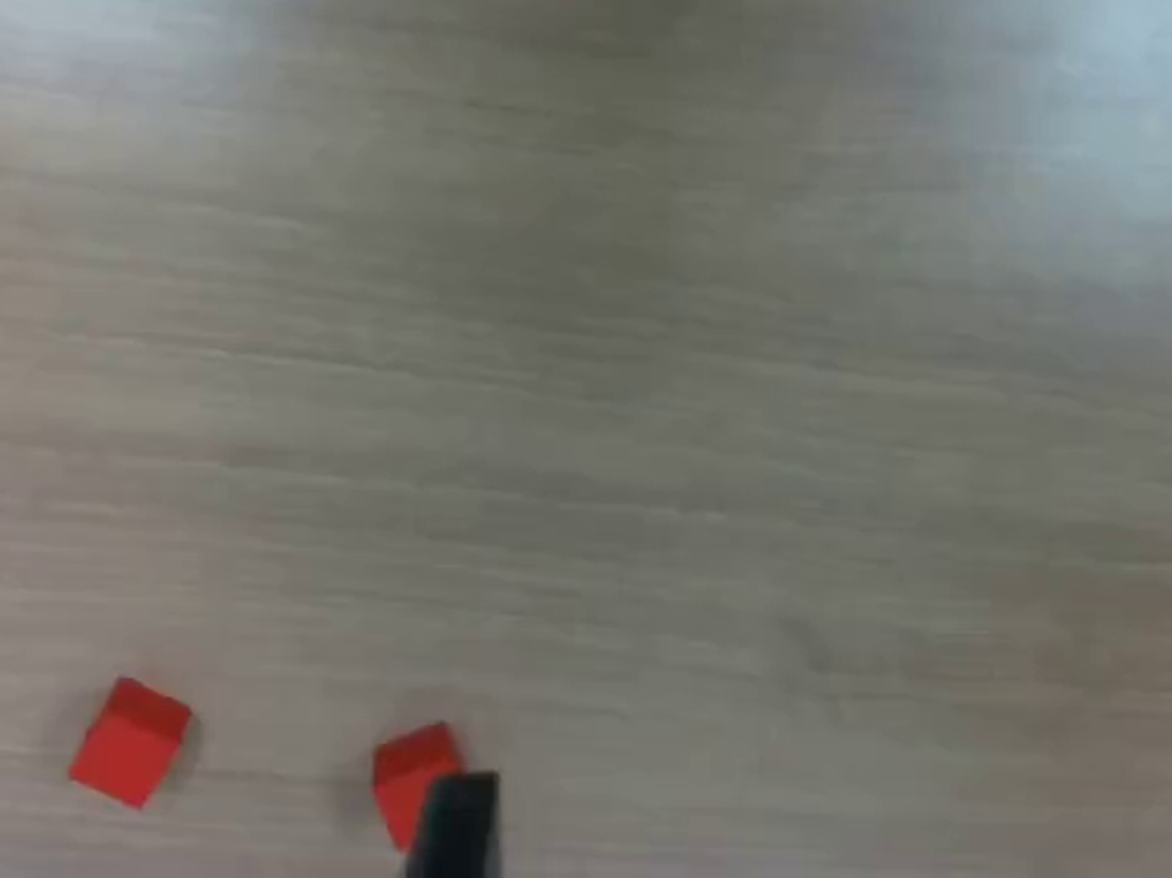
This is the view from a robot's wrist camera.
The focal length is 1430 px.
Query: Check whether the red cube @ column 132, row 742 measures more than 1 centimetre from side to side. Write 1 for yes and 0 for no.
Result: 1
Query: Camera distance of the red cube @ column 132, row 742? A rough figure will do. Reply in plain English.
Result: The red cube @ column 132, row 742 appears at a camera distance of 18 inches.
